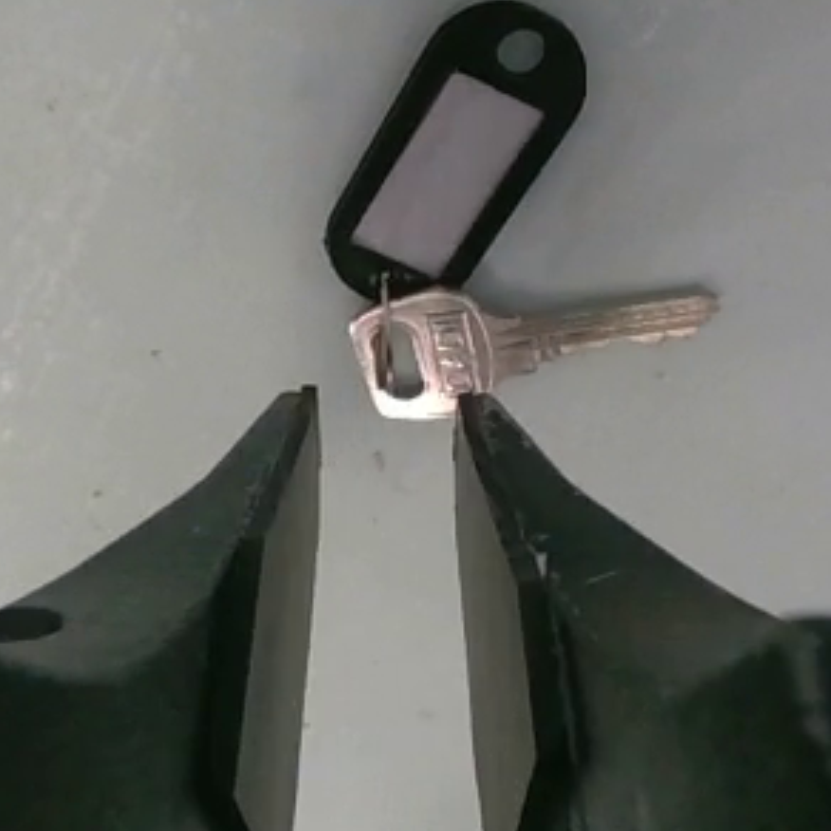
1. 1.8 in: is the black-tagged key at pixel <490, 95> wider than that?
A) No B) Yes
A)
2. What is the longest dimension of the black-tagged key at pixel <490, 95>?
A) 1.9 in B) 1.3 in C) 0.9 in
A)
3. Roughly how far is the silver key at pixel <468, 348> from the black-tagged key at pixel <490, 95> in the actual scene?
A) 1.6 in B) 0.7 in
A)
